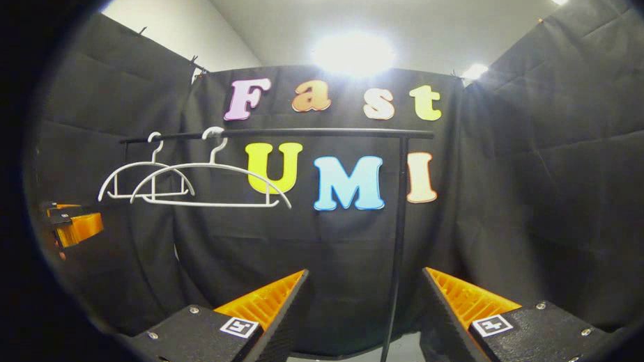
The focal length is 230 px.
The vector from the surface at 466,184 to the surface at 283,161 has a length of 92.3 cm.
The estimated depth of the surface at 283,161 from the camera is 114.6 cm.
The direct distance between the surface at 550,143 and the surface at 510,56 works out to 48.3 cm.
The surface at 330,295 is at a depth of 102.7 cm.
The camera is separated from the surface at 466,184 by 89.0 cm.
